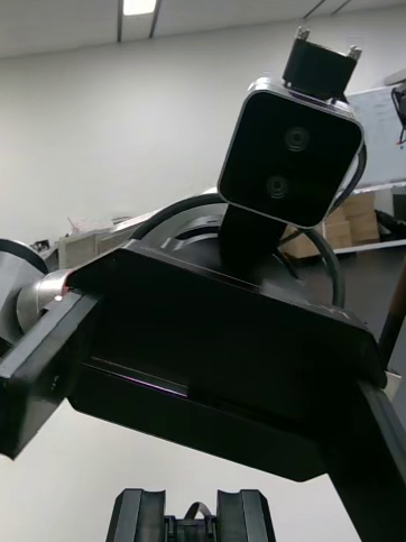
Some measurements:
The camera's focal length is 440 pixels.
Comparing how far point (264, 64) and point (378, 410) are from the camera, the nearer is point (378, 410).
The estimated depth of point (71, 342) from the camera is 0.4 feet.
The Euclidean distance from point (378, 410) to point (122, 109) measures 17.1 feet.
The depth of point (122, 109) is 16.1 feet.
